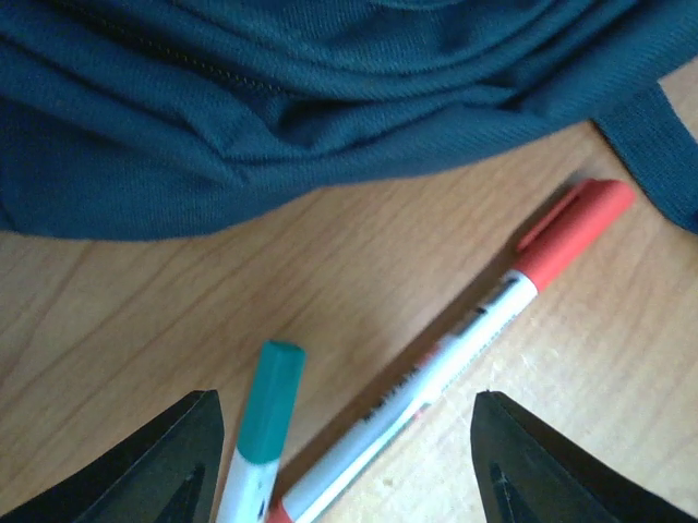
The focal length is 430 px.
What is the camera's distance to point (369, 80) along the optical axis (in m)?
0.078

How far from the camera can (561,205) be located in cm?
12.9

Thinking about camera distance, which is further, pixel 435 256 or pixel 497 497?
pixel 435 256

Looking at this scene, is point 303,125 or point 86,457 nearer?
point 303,125

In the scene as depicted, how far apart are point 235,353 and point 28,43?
82 mm

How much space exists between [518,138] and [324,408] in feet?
0.285

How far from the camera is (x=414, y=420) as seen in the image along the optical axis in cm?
12.7

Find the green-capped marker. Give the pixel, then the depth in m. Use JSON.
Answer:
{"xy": [267, 420], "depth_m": 0.113}

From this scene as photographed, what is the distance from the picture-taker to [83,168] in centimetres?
8.3

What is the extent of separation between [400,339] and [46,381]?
98mm

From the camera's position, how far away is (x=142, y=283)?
11.6cm

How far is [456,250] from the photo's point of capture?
0.422 feet

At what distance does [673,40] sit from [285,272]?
0.350ft

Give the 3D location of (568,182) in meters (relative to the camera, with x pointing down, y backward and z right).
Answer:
(-0.026, -0.134, 0.071)

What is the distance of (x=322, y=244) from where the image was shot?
123 mm

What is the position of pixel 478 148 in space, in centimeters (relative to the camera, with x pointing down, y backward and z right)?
(-2.2, -8.2, 2.6)

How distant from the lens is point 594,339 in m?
0.135
